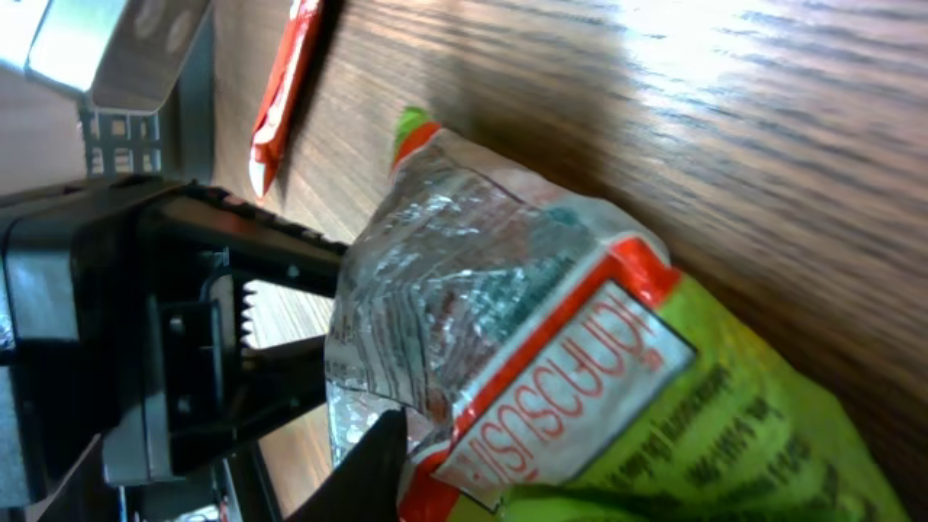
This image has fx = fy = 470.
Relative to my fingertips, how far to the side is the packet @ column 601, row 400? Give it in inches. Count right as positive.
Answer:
+0.9
